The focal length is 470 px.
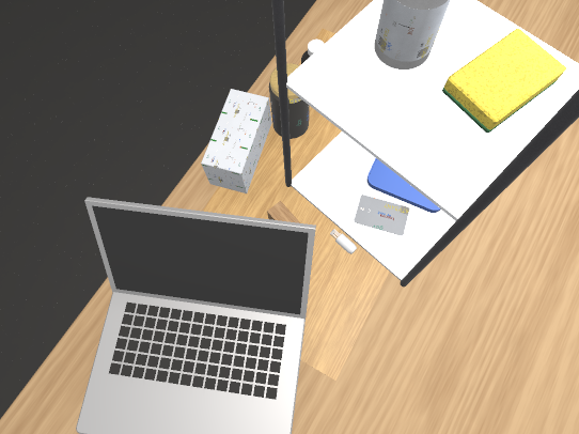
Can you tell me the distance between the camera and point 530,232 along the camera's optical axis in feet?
2.67

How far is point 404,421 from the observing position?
0.72 metres

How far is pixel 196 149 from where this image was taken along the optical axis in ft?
5.93

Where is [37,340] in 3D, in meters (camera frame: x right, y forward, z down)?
(-0.839, 1.578, 0.411)

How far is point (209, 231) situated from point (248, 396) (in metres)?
0.26

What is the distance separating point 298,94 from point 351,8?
0.53 meters

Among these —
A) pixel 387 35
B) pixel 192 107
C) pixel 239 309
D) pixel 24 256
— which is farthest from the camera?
pixel 192 107

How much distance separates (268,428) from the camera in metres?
0.71

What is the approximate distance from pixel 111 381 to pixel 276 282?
0.30 m

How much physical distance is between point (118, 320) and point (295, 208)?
13.65 inches

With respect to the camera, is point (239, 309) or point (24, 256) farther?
point (24, 256)

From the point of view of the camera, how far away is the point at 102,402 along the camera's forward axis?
72.4 centimetres

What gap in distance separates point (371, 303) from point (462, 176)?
0.32m

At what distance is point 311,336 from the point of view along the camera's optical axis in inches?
30.01

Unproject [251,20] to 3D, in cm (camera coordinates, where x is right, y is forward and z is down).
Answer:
(-16.3, 201.1, -84.3)

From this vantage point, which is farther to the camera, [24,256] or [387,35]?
[24,256]

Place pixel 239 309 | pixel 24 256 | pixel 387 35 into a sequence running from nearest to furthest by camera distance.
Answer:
pixel 387 35 < pixel 239 309 < pixel 24 256

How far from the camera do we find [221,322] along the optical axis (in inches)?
29.91

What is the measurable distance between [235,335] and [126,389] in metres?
0.18

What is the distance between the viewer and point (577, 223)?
0.82 m

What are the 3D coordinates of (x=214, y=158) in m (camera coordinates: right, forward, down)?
(-0.124, 0.777, -0.096)

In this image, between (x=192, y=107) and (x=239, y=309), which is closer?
(x=239, y=309)

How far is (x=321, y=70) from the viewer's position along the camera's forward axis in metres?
0.57
